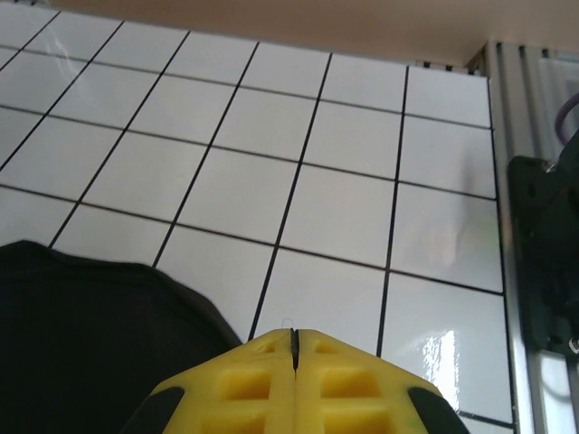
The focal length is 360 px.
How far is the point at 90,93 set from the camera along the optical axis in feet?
1.41

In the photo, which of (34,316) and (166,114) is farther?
(166,114)

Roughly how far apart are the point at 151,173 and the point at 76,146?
0.10 meters

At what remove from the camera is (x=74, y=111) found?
413 millimetres

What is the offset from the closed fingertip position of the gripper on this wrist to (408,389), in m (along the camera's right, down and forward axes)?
(0.020, -0.004, -0.030)

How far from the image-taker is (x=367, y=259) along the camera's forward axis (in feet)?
1.05

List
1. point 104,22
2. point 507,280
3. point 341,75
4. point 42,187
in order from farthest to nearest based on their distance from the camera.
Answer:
point 104,22, point 341,75, point 42,187, point 507,280

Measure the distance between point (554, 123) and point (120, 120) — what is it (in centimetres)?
49.8

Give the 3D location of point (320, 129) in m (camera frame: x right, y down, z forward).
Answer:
(0.037, -0.100, 0.400)

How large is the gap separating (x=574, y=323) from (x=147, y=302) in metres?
0.34

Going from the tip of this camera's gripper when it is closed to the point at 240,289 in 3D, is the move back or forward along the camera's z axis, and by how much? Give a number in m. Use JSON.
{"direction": "forward", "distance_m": 0.210}

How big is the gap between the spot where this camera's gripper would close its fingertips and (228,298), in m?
0.21

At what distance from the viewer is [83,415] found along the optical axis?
244 mm

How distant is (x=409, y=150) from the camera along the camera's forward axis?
0.39m

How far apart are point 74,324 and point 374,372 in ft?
0.91

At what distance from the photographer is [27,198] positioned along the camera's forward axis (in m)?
0.35

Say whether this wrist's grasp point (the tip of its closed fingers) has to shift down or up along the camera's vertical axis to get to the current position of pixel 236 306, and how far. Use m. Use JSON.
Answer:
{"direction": "down", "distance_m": 0.039}

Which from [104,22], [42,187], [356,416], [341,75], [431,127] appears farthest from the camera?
[104,22]

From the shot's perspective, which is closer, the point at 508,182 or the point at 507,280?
the point at 507,280

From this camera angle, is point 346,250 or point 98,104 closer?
point 346,250

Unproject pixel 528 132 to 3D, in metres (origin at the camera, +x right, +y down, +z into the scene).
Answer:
(0.273, -0.098, 0.402)

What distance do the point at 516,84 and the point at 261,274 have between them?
400mm

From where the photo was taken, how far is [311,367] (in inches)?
2.82

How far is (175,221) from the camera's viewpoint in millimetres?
338

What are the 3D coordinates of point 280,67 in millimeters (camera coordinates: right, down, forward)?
(-10, -194, 457)

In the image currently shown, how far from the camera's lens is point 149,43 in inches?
18.90

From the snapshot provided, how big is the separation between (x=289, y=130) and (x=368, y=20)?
242 mm
